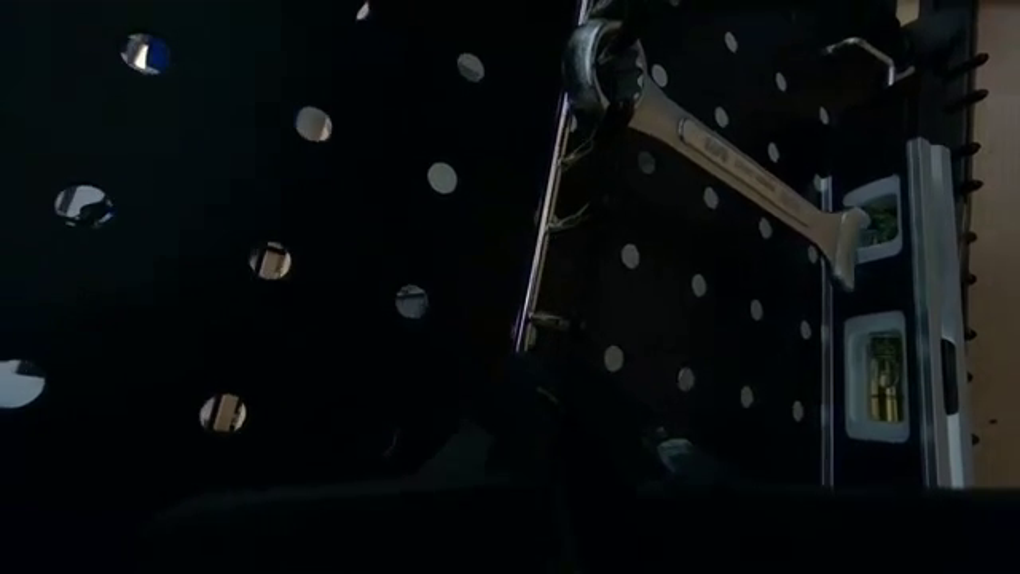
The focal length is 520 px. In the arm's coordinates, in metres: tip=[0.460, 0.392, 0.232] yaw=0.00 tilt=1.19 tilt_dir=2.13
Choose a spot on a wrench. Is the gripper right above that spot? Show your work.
Wrench: at (717, 166)
Where the gripper would land: (876, 479)
Gap right in the picture ≈ 0.026 m (as if seen from straight overhead; perspective puts the point's pixel left of the landing spot)
Gap up in the picture ≈ 0.069 m
Picture right, in the arm's axes = (cos(yaw), sin(yaw)) = (cos(0.00), sin(0.00)) = (1.000, 0.000)
Picture up, in the arm's axes = (-sin(yaw), cos(yaw)) = (0.000, 1.000)
Move = gap right × picture right + gap up × picture up = 0.026 × (1.000, 0.000) + 0.069 × (0.000, 1.000) = (0.026, 0.069) m
Goal = tip + move = (0.460, 0.392) + (0.026, 0.069) = (0.486, 0.461) m
Distance to move = √(0.026² + 0.069²) = 0.074 m
Lined up (within 0.02 m)? 0.074 ≥ 0.02, so no
